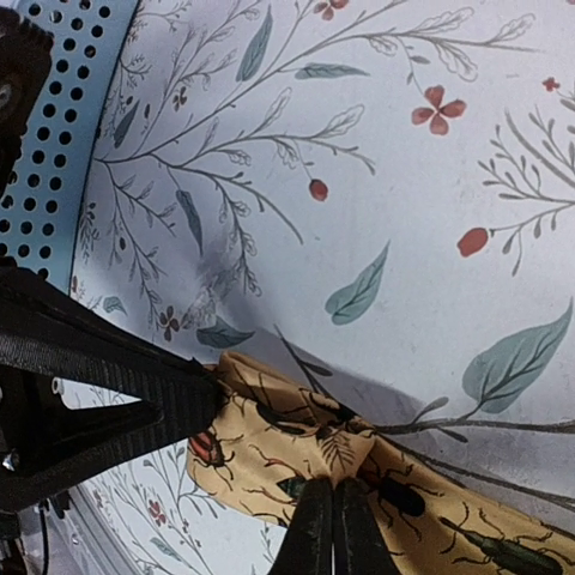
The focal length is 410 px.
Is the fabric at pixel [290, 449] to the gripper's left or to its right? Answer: Left
